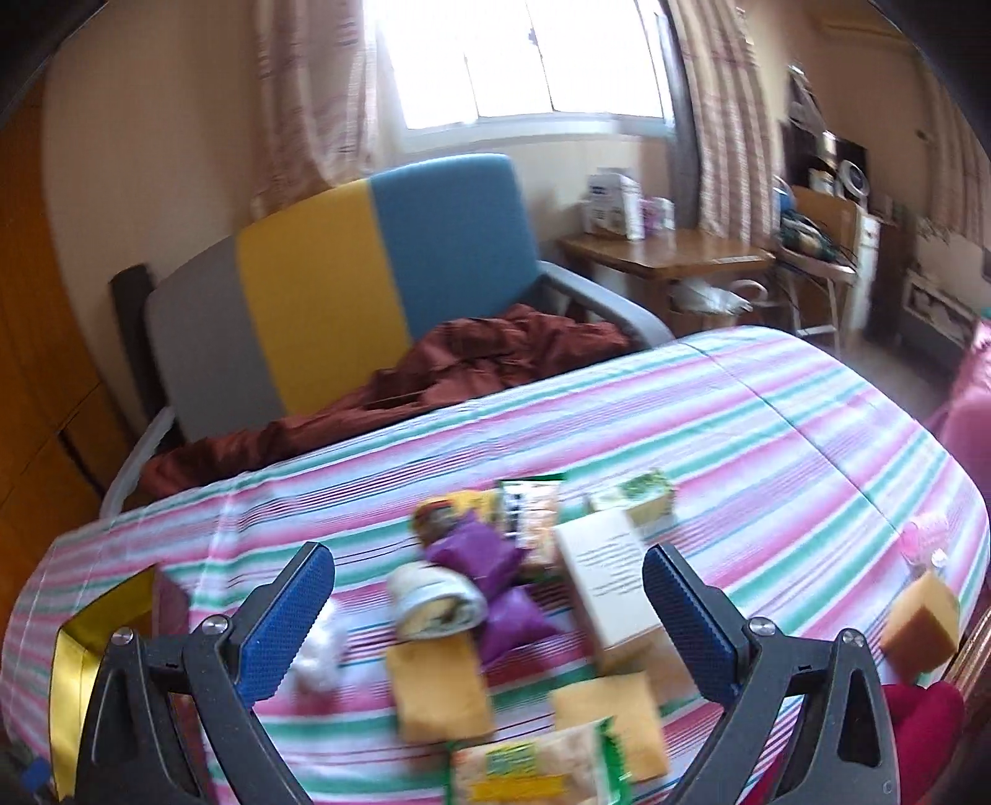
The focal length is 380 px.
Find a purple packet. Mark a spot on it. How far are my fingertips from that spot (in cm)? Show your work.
Where the fingertips would meet: pixel (491, 537), depth ≈ 12.9 cm
Purple packet: pixel (472, 548), depth ≈ 24.9 cm
Ahead = object depth - fingertip depth = 24.9 - 12.9 = 12.0 cm
Right of the fingertips ≈ -1.1 cm
Down from the fingertips ≈ 4.2 cm
Total distance = √(ahead² + right² + down²) = √(12.0² + (-1.1)² + 4.2²) = 12.8 cm
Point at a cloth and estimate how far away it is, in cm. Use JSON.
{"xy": [466, 359], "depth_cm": 62.3}
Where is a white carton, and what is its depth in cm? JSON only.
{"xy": [614, 194], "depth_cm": 94.7}
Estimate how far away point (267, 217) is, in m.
0.748
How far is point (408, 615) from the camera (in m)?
0.208
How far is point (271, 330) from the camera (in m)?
0.827
